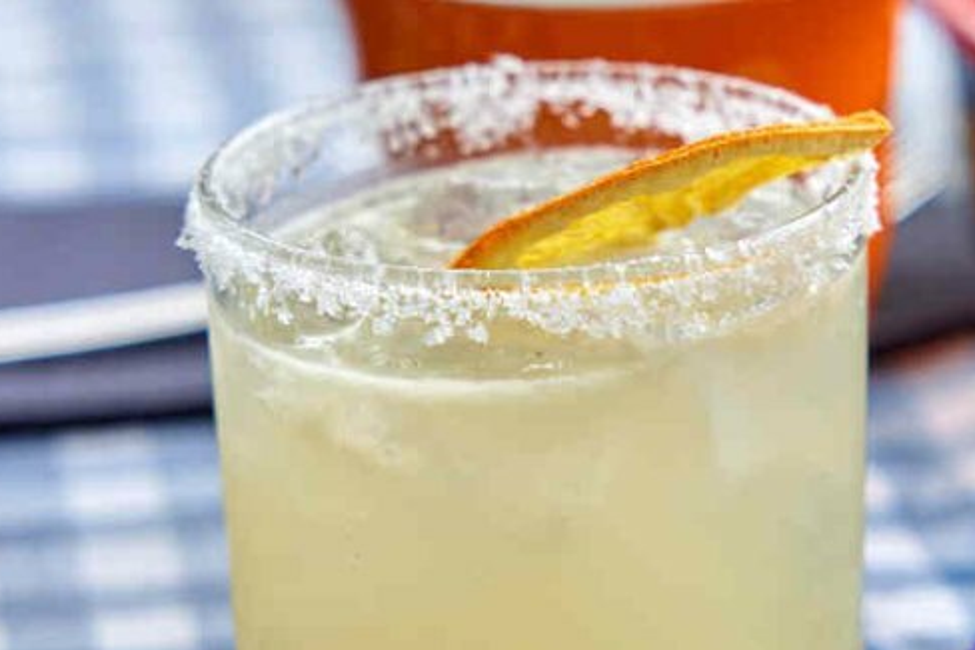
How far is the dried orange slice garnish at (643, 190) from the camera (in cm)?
47.7
